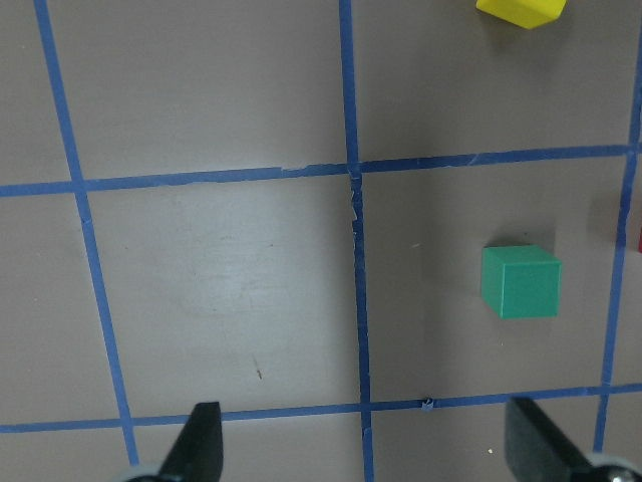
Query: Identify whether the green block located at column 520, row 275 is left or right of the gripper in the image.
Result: right
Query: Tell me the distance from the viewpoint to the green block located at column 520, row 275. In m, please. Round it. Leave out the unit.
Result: 0.38
